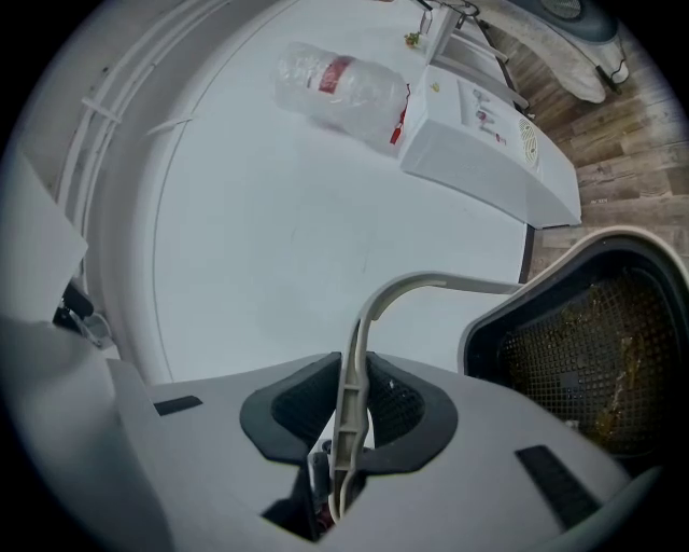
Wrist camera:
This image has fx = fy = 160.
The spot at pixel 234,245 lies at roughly 58.9 centimeters from the camera.
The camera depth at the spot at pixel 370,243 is 58.4 centimeters.
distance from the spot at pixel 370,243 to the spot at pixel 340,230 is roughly 12.0 centimeters
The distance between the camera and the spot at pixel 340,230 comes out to 58.1 centimeters.
